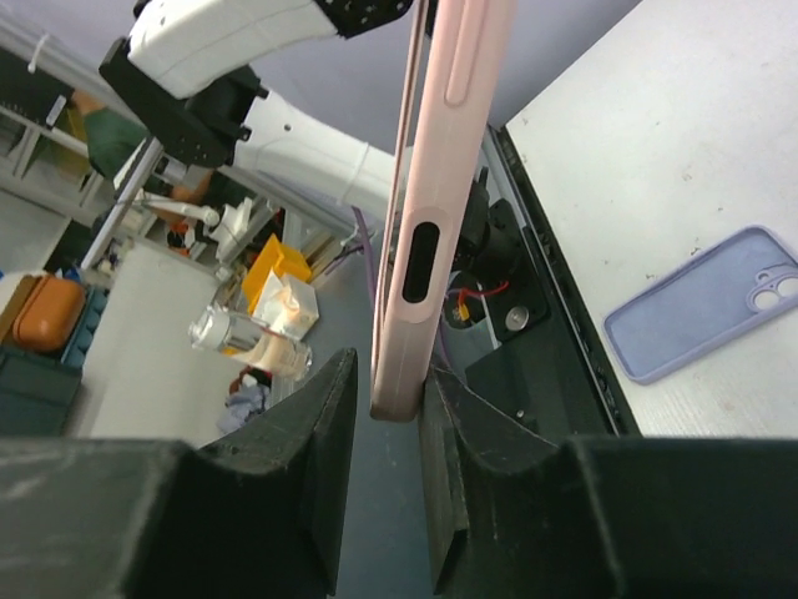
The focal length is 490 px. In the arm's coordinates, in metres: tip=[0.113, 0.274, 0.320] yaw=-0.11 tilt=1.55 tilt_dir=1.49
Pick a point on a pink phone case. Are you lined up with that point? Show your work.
Pink phone case: pixel (471, 28)
Spot straight below the gripper: (753, 532)
Error right in the image ≈ 0.079 m, after correcting for the viewing angle (in raw pixels, the point is left of the landing spot)
Error up in the image ≈ 0.008 m
Image right, in the arm's axes = (cos(yaw), sin(yaw)) = (cos(-0.11), sin(-0.11)) = (0.994, -0.110)
Image up, in the arm's axes = (-sin(yaw), cos(yaw)) = (0.110, 0.994)
Move = error right · image right + error up · image up = 0.079 · (0.994, -0.110) + 0.008 · (0.110, 0.994) = (0.079, -0.001) m
Goal = tip + move = (0.113, 0.274) + (0.079, -0.001) = (0.192, 0.273) m
Distance to move = √(0.079² + (-0.001)²) = 0.079 m
Lined up (within 0.02 m)? 0.079 ≥ 0.02, so no
